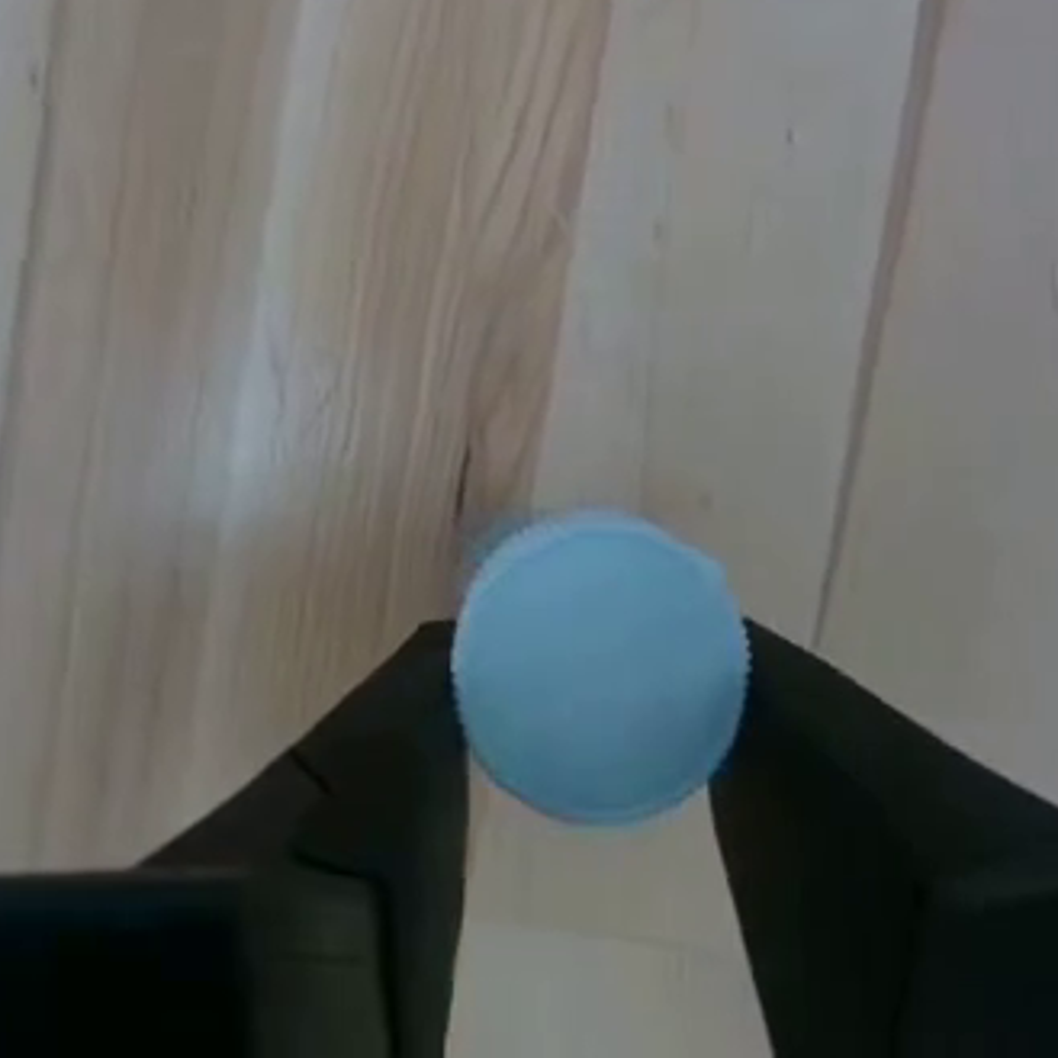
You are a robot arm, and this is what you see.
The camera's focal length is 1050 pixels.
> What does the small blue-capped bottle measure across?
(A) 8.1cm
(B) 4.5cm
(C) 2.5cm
(C) 2.5cm
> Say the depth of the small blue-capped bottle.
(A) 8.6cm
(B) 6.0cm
(A) 8.6cm
